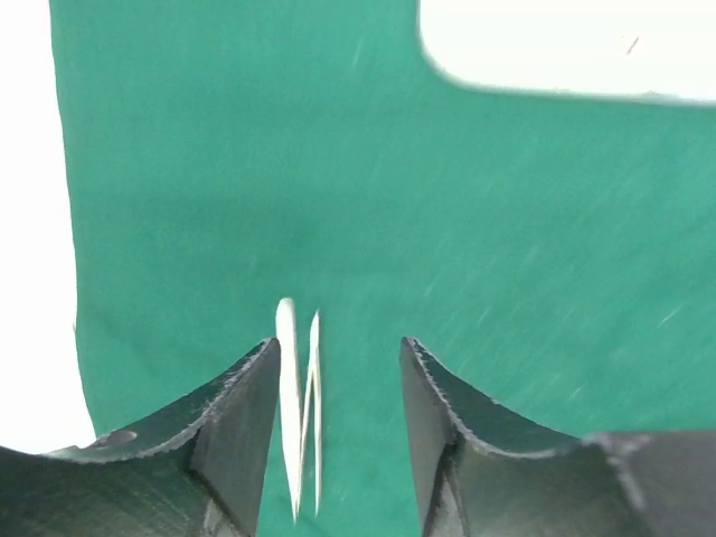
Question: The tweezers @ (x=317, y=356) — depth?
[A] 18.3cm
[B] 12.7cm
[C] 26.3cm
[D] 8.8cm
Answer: [C]

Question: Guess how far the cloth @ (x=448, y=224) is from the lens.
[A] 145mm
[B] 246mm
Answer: [B]

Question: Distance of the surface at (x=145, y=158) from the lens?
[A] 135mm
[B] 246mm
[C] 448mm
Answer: [B]

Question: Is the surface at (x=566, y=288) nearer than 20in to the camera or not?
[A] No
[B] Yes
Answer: [B]

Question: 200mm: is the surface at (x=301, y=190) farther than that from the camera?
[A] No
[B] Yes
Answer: [B]

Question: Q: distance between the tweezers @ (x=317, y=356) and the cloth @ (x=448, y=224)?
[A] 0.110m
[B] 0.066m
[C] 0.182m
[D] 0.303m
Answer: [A]

